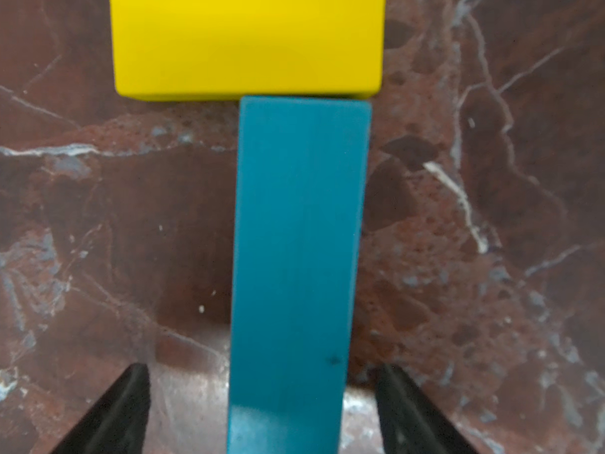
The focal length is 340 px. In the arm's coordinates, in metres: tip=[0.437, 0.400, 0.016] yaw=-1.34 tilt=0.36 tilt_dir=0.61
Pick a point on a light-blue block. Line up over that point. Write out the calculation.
Light-blue block: pixel (302, 137)
Where the gripper would land: (264, 375)
Offset right in the picture ≈ 0.011 m
Offset up in the picture ≈ 0.062 m
Picture right, in the arm's axes = (cos(yaw), sin(yaw)) = (cos(-1.34), sin(-1.34)) = (0.229, -0.973)
Picture up, in the arm's axes = (-sin(yaw), cos(yaw)) = (0.973, 0.229)
Move = offset right * picture right + offset up * picture up = 0.011 * (0.229, -0.973) + 0.062 * (0.973, 0.229) = (0.063, 0.003) m
Goal = tip + move = (0.437, 0.400) + (0.063, 0.003) = (0.500, 0.403) m
Distance to move = sqrt(0.063^2 + 0.003^2) = 0.063 m
Lined up already (within 0.02 m)? 0.063 >= 0.02, so no
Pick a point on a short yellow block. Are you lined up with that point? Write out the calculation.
Short yellow block: pixel (243, 17)
Where the gripper would land: (264, 375)
Offset right in the picture ≈ -0.003 m
Offset up in the picture ≈ 0.087 m
Picture right, in the arm's axes = (cos(yaw), sin(yaw)) = (cos(-1.34), sin(-1.34)) = (0.229, -0.973)
Picture up, in the arm's axes = (-sin(yaw), cos(yaw)) = (0.973, 0.229)
Move = offset right * picture right + offset up * picture up = -0.003 * (0.229, -0.973) + 0.087 * (0.973, 0.229) = (0.084, 0.023) m
Goal = tip + move = (0.437, 0.400) + (0.084, 0.023) = (0.521, 0.423) m
Distance to move = sqrt(0.084^2 + 0.023^2) = 0.087 m
Lined up (within 0.02 m)? 0.087 >= 0.02, so no
